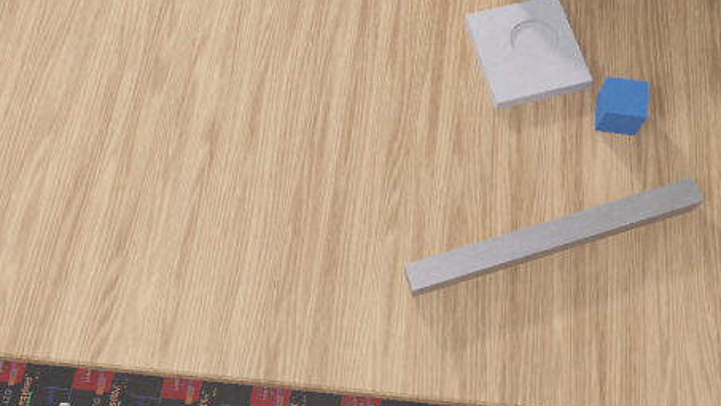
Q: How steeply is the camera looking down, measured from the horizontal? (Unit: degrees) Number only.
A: 69
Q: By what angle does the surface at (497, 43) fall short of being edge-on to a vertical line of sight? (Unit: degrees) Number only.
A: 90
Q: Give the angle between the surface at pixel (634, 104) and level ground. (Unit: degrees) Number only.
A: 0
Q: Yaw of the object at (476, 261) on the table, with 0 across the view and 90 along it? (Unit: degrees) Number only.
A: 16
